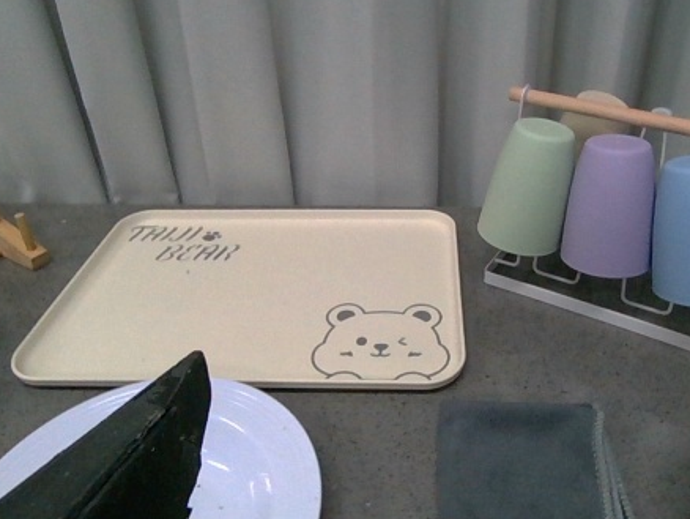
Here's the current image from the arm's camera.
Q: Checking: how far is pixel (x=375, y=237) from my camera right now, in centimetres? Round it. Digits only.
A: 71
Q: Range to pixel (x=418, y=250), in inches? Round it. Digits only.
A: 27
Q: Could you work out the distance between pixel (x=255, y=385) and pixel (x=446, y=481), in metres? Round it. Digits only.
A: 0.18
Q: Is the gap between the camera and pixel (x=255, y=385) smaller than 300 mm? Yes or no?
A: no
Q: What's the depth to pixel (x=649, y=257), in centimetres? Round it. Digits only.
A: 51
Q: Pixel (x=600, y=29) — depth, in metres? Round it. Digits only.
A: 0.63
